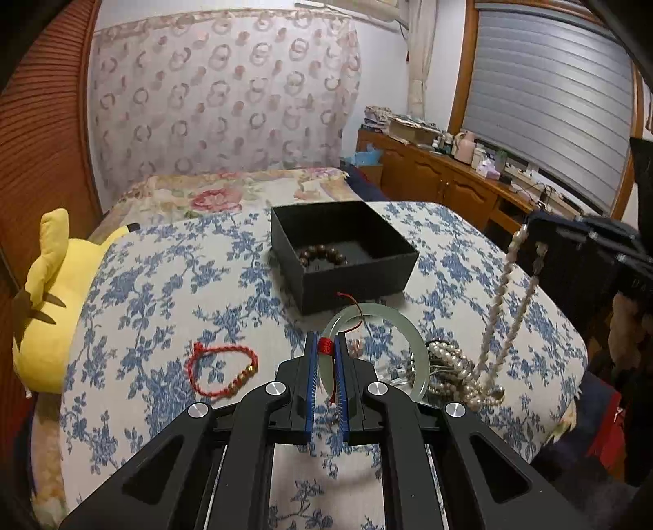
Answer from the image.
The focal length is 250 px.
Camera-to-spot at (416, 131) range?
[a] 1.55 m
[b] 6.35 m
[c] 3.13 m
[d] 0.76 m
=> [a]
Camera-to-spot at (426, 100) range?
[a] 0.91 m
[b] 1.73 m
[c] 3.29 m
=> [b]
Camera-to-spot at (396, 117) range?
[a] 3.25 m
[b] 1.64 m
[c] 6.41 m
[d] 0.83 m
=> [b]
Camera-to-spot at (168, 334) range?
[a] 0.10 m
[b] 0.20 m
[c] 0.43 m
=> [b]
